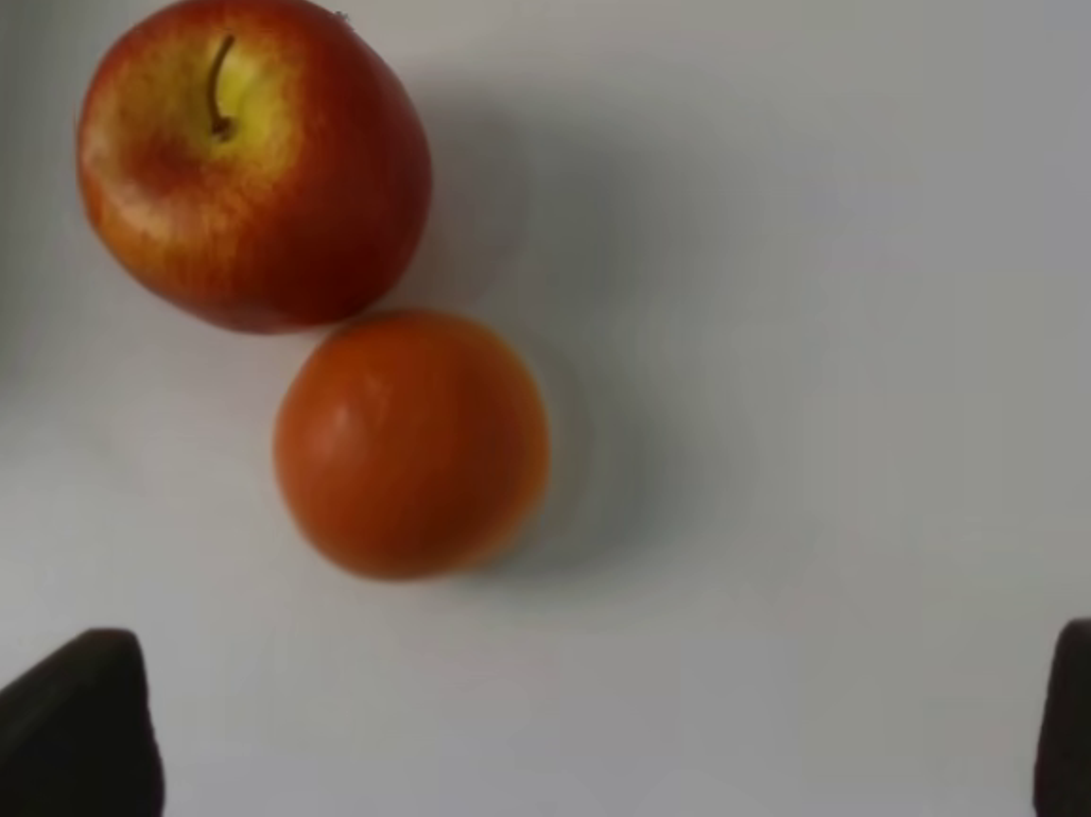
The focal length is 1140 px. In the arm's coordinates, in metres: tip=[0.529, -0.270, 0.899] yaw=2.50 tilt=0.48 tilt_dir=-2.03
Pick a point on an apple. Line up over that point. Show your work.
Apple: pixel (254, 150)
Where the gripper would land: (635, 544)
Error right in the image ~ -0.080 m
Error up in the image ~ 0.089 m
Image right, in the arm's axes = (cos(yaw), sin(yaw)) = (cos(2.50), sin(2.50)) = (-0.801, 0.598)
Image up, in the arm's axes = (-sin(yaw), cos(yaw)) = (-0.598, -0.801)
Move = error right * image right + error up * image up = -0.080 * (-0.801, 0.598) + 0.089 * (-0.598, -0.801) = (0.011, -0.119) m
New position = tip + move = (0.529, -0.270) + (0.011, -0.119) = (0.540, -0.389) m
Length of the move = sqrt(0.011**2 + (-0.119)**2) = 0.120 m
Lined up already (within 0.02 m)? 0.120 >= 0.02, so no
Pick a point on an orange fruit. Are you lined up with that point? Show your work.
Orange fruit: pixel (411, 434)
Where the gripper would land: (635, 544)
Error right in the image ~ -0.048 m
Error up in the image ~ 0.027 m
Image right, in the arm's axes = (cos(yaw), sin(yaw)) = (cos(2.50), sin(2.50)) = (-0.801, 0.598)
Image up, in the arm's axes = (-sin(yaw), cos(yaw)) = (-0.598, -0.801)
Move = error right * image right + error up * image up = -0.048 * (-0.801, 0.598) + 0.027 * (-0.598, -0.801) = (0.022, -0.050) m
New position = tip + move = (0.529, -0.270) + (0.022, -0.050) = (0.551, -0.320) m
Length of the move = sqrt(0.022**2 + (-0.050)**2) = 0.055 m
Lined up (within 0.02 m)? 0.055 >= 0.02, so no
